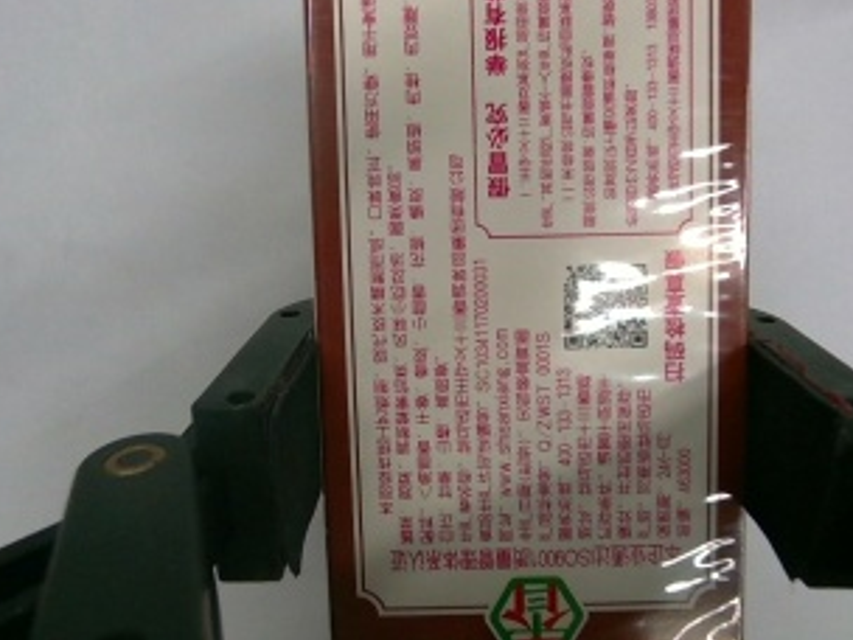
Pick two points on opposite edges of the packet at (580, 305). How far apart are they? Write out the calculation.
Physical size ≈ 5.3 cm
Endpoints: (318, 305), (742, 305)
Size in the image = 742 - 318 = 424 px
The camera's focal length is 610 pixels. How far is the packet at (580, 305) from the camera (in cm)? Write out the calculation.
Distance from the camera = focal length × physical size / size in the image = 610 × 5.3 / 424 = 7.6 cm
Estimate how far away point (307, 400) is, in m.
0.077
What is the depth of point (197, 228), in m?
0.140
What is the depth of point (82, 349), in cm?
13.4
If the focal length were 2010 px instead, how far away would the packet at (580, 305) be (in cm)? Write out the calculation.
Distance from the camera = focal length × physical size / size in the image = 2010 × 5.3 / 424 = 25.1 cm
